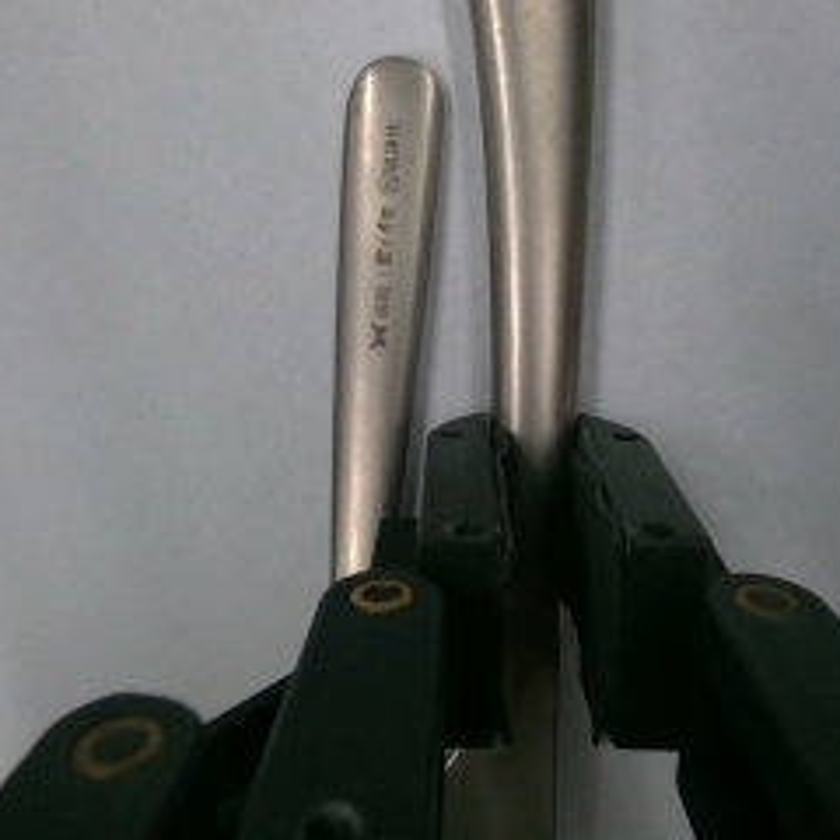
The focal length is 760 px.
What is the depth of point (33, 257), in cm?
10.7
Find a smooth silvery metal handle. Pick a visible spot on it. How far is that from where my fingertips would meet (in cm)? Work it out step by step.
Where the fingertips would meet: pixel (514, 464), depth ≈ 11.2 cm
Smooth silvery metal handle: pixel (397, 106), depth ≈ 9.8 cm
Forward = object depth − fingertip depth = 9.8 − 11.2 = -1.4 cm
Right of the fingertips ≈ -1.6 cm
Down from the fingertips ≈ -4.7 cm
Total distance = √(forward² + right² + down²) = √((-1.4)² + (-1.6)² + (-4.7)²) = 5.2 cm
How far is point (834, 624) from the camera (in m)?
0.06
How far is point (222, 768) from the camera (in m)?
0.06
